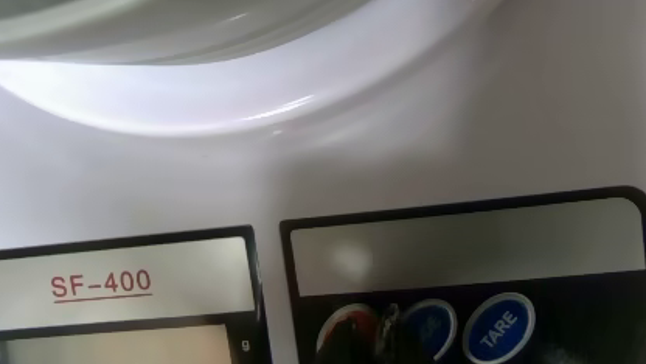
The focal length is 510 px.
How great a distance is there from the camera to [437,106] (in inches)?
3.59

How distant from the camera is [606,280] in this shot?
86 millimetres

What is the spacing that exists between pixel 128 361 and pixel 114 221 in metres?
0.029

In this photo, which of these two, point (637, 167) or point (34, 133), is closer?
point (637, 167)

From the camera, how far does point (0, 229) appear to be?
11.4 centimetres

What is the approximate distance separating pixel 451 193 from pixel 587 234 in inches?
1.00

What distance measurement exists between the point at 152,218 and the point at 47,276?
2.7 cm

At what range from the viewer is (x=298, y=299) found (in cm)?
10.0

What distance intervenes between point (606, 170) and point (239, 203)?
0.069 meters

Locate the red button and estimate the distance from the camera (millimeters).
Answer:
(361, 318), 97 millimeters

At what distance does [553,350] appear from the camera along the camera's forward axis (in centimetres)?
8.9

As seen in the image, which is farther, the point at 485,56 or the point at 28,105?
the point at 28,105

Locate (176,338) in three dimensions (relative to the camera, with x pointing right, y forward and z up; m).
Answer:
(-0.029, 0.106, -0.032)

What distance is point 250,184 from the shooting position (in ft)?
0.329

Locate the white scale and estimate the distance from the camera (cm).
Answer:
[559, 128], 8.6 cm

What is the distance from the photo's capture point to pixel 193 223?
0.339ft

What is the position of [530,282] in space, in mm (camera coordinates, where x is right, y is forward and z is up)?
(38, 89, -18)

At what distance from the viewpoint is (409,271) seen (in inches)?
3.71
